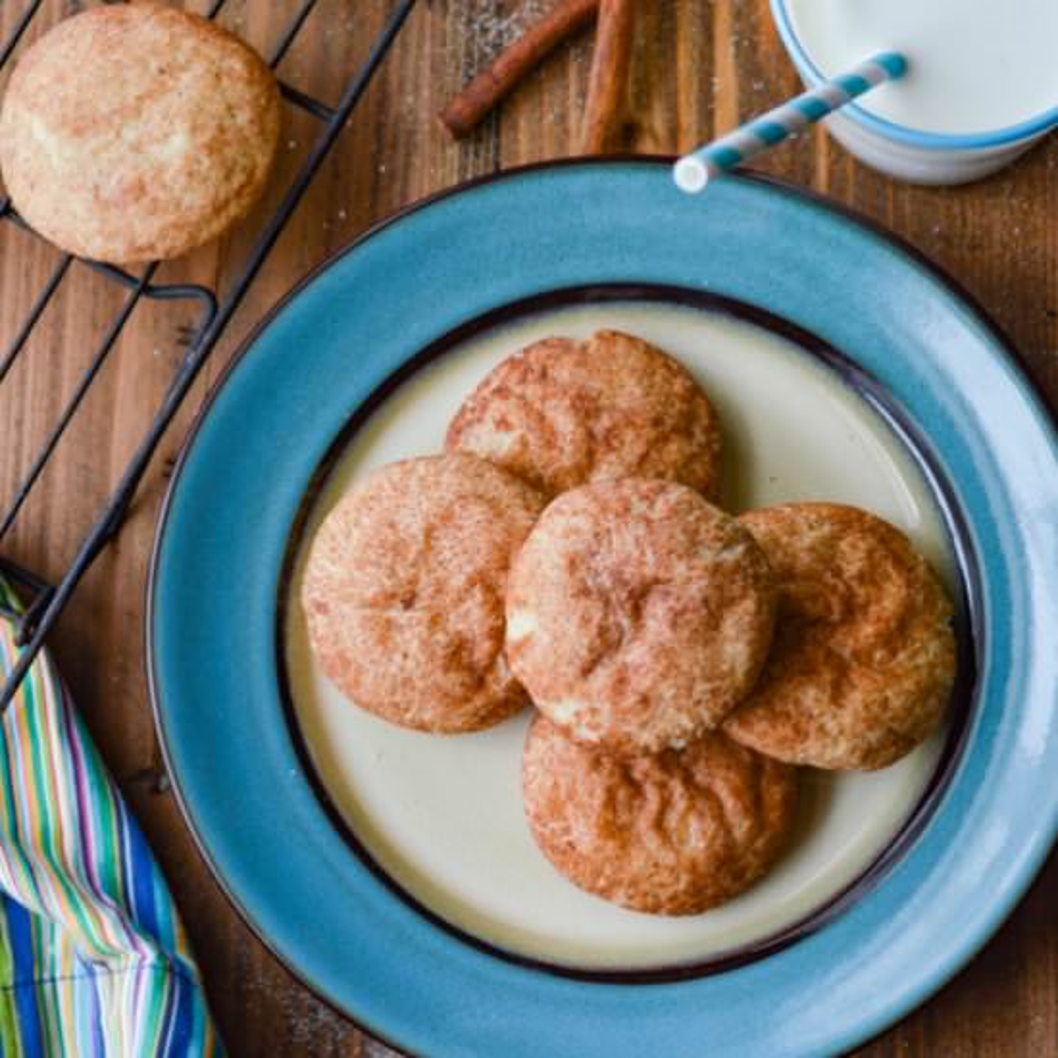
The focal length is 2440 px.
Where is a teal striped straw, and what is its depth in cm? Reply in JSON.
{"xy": [783, 122], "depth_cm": 61.5}
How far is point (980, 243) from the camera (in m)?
0.714
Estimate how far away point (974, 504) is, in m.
0.683
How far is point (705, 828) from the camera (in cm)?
66.3
